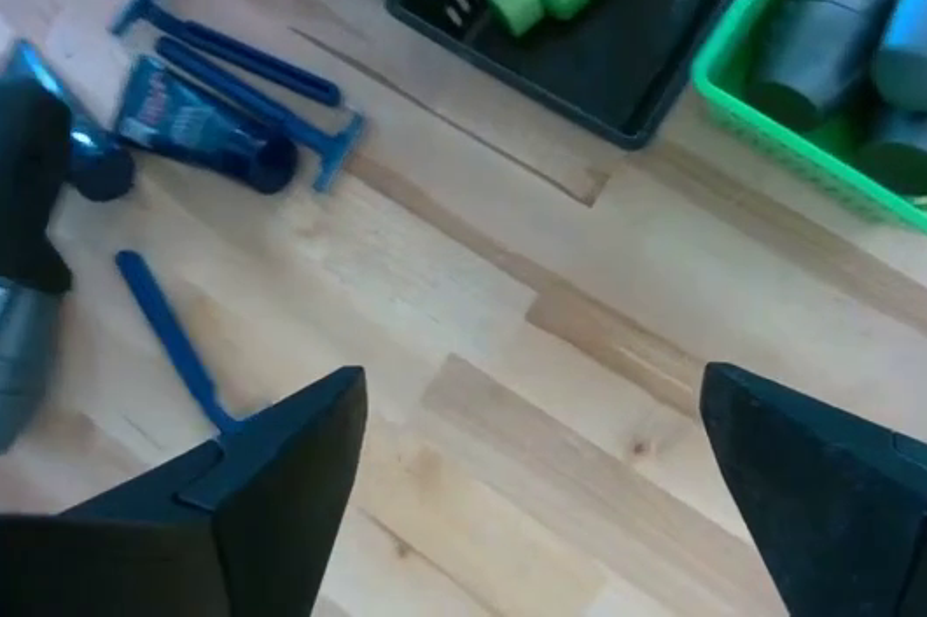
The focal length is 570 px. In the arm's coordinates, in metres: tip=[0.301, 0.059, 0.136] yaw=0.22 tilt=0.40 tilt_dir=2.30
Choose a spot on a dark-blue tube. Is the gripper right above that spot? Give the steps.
Dark-blue tube: at (200, 124)
Spot straight below the gripper: (585, 338)
Offset right in the picture ~ -0.171 m
Offset up in the picture ~ 0.097 m
Picture right, in the arm's axes = (cos(yaw), sin(yaw)) = (cos(0.22), sin(0.22)) = (0.976, 0.218)
Picture up, in the arm's axes = (-sin(yaw), cos(yaw)) = (-0.218, 0.976)
Move = offset right * picture right + offset up * picture up = -0.171 * (0.976, 0.218) + 0.097 * (-0.218, 0.976) = (-0.188, 0.057) m
New position = tip + move = (0.301, 0.059) + (-0.188, 0.057) = (0.113, 0.116) m
Distance to move = sqrt((-0.188)**2 + 0.057**2) = 0.196 m
Lined up (within 0.02 m)? 0.196 >= 0.02, so no
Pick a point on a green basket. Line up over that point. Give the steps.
Green basket: at (847, 145)
Spot straight below the gripper: (585, 338)
Offset right in the picture ~ 0.102 m
Offset up in the picture ~ 0.078 m
Picture right, in the arm's axes = (cos(yaw), sin(yaw)) = (cos(0.22), sin(0.22)) = (0.976, 0.218)
Picture up, in the arm's axes = (-sin(yaw), cos(yaw)) = (-0.218, 0.976)
Move = offset right * picture right + offset up * picture up = 0.102 * (0.976, 0.218) + 0.078 * (-0.218, 0.976) = (0.083, 0.098) m
New position = tip + move = (0.301, 0.059) + (0.083, 0.098) = (0.384, 0.157) m
Distance to move = sqrt(0.083**2 + 0.098**2) = 0.128 m
Lined up before the move (within 0.02 m)? 0.128 >= 0.02, so no
